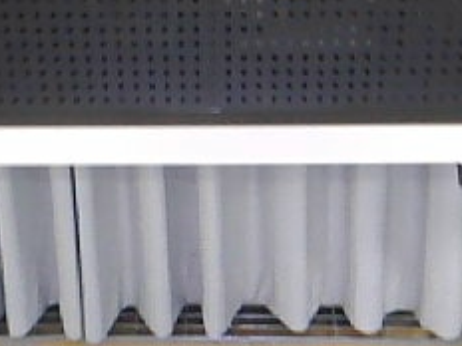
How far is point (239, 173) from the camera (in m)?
1.925
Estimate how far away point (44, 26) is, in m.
0.977
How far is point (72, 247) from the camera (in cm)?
187.8
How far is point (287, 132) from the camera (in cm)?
102.9
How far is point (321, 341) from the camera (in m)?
2.050
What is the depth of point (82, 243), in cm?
187.4
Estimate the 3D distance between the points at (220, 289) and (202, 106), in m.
0.981
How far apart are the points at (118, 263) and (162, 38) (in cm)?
107.5
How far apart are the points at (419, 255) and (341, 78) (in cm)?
104.5
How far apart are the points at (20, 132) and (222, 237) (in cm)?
92.0
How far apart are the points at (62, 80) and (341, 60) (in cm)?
28.6
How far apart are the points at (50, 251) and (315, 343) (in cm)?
57.7
